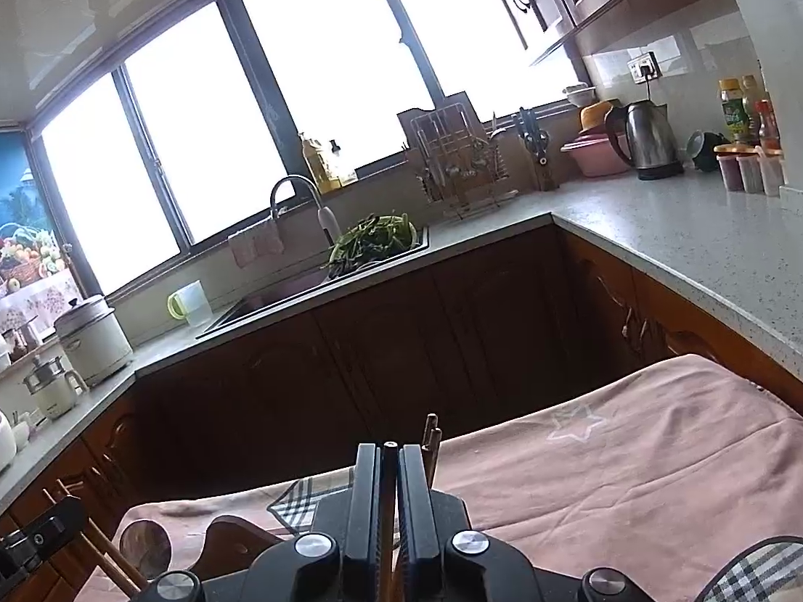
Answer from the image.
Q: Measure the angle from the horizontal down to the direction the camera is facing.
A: approx. 16 deg
